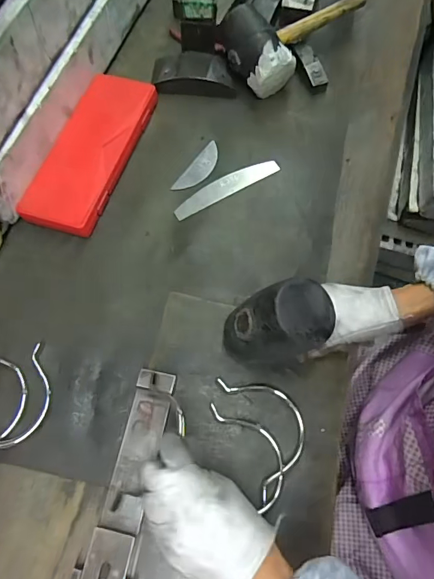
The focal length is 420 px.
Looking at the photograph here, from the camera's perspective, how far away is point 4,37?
43.6 centimetres

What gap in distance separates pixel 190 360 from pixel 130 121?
1.114ft

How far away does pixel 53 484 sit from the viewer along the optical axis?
43.9cm

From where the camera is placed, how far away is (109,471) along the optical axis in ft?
1.439

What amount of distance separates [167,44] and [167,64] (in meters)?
0.085

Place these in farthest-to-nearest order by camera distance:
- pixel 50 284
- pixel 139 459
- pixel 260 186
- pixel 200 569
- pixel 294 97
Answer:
pixel 294 97, pixel 260 186, pixel 50 284, pixel 139 459, pixel 200 569

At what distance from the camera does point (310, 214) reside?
1.820 ft

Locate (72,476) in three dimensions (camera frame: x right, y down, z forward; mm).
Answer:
(-149, 192, 442)

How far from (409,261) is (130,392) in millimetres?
1072

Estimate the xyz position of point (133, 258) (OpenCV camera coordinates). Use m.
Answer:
(-0.106, -0.039, 0.535)

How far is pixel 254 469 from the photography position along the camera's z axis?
0.438 m

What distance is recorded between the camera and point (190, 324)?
0.497 meters

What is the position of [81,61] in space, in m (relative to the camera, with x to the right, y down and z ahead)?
(-0.186, -0.314, 0.569)

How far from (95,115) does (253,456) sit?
0.492m

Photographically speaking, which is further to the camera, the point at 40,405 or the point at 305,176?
the point at 305,176

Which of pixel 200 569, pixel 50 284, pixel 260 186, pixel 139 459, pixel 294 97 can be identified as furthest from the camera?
pixel 294 97

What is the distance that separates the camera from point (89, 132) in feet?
1.902

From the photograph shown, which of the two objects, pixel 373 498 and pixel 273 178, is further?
pixel 273 178

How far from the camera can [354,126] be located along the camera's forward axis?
62.5 centimetres

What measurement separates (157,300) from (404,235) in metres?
0.950

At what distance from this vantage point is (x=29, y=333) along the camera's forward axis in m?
0.485

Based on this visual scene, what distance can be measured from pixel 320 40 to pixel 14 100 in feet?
1.557
